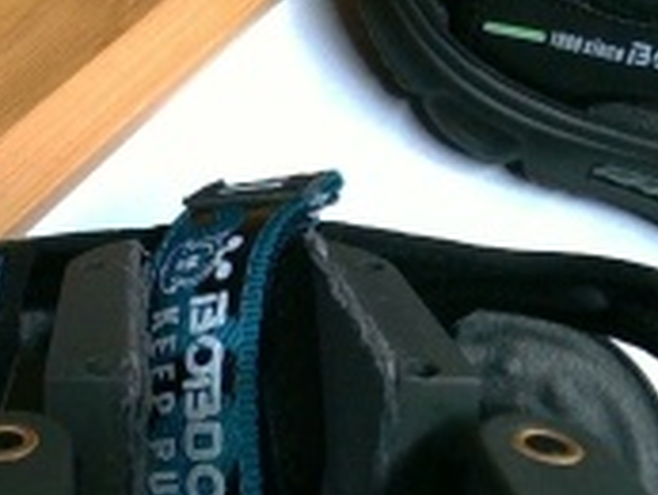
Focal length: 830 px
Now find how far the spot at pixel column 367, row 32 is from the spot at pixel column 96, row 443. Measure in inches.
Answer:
7.0 inches
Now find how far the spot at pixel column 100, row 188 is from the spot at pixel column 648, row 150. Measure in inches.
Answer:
5.3 inches
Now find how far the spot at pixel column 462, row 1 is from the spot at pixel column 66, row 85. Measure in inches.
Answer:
4.0 inches
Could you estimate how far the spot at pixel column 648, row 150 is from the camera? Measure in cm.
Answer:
22.0 centimetres
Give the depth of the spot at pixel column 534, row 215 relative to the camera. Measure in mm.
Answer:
236 millimetres
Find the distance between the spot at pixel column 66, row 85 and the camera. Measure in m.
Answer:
0.205 metres
